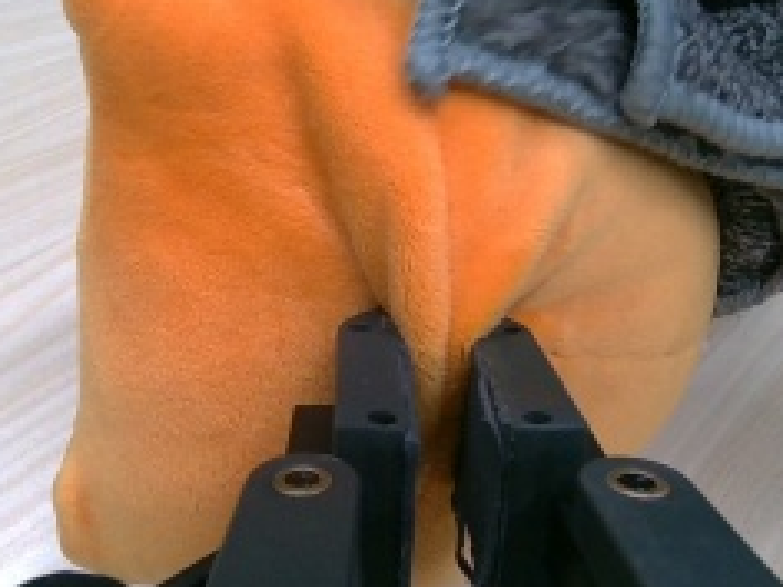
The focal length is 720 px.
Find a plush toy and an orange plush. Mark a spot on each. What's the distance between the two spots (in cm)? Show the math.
Plush toy: pixel (469, 140), depth ~ 11.7 cm
Orange plush: pixel (306, 197), depth ~ 10.1 cm
Gap in the image plane ~ 2.8 cm
Depth gap = 11.7 - 10.1 = 1.6 cm
Total distance = sqrt(gap in the image plane**2 + depth gap**2) = sqrt(2.8**2 + 1.6**2) = 3.2 cm
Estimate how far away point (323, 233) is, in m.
0.103
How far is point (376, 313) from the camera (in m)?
0.106
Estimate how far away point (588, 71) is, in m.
0.115
